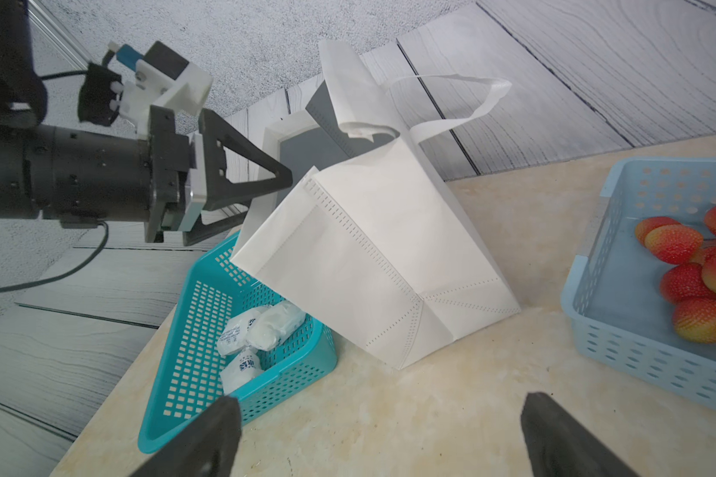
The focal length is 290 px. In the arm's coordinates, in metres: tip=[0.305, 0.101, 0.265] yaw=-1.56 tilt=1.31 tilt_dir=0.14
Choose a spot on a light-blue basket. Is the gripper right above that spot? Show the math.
Light-blue basket: pixel (616, 340)
Spot straight below the gripper: below the image
Error right in the image ≈ 0.126 m
Error up in the image ≈ 0.082 m
Image right, in the arm's axes = (cos(yaw), sin(yaw)) = (cos(-1.56), sin(-1.56)) = (0.011, -1.000)
Image up, in the arm's axes = (-sin(yaw), cos(yaw)) = (1.000, 0.011)
Move = error right × image right + error up × image up = 0.126 × (0.011, -1.000) + 0.082 × (1.000, 0.011) = (0.083, -0.125) m
New position = tip + move = (0.305, 0.101) + (0.083, -0.125) = (0.388, -0.024) m
Distance to move = √(0.083² + (-0.125)²) = 0.150 m
Lined up (within 0.02 m)? 0.150 ≥ 0.02, so no
